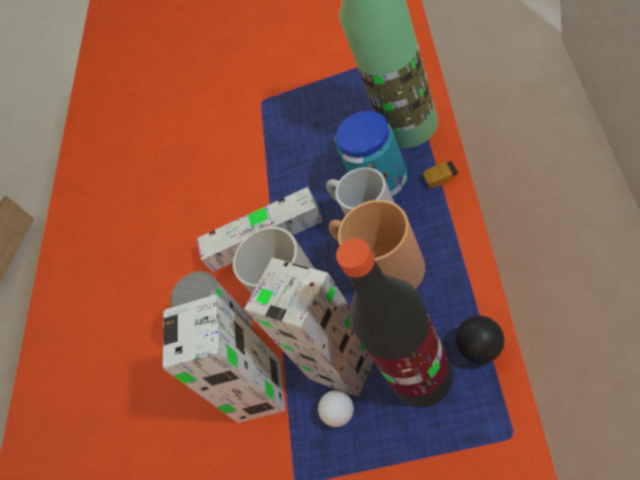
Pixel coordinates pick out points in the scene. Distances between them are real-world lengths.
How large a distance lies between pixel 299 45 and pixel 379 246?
0.50 meters

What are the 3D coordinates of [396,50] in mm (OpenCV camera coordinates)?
(100, -248, 862)

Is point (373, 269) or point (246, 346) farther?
point (246, 346)

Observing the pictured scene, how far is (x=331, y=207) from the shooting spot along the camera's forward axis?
1.00 metres

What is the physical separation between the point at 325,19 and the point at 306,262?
1.929 feet

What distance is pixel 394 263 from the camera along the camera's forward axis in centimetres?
81.3

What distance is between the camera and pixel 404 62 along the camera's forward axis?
882mm

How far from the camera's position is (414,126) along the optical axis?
0.98m

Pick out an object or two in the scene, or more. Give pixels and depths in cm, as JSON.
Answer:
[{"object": "box", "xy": [222, 359], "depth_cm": 71.0}, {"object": "bottle", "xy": [395, 329], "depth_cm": 63.4}]

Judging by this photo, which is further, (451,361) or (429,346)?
(451,361)

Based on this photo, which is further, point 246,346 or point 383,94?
point 383,94

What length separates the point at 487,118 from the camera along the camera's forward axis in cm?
177.1

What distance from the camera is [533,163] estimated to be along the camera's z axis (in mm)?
1647

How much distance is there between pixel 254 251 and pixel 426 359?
0.31 m

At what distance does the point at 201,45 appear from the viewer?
1337 millimetres

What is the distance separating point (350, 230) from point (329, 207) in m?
0.14

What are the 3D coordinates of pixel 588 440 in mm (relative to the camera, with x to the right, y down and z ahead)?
(517, 386, 1270)

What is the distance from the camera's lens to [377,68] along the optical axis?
0.88 meters
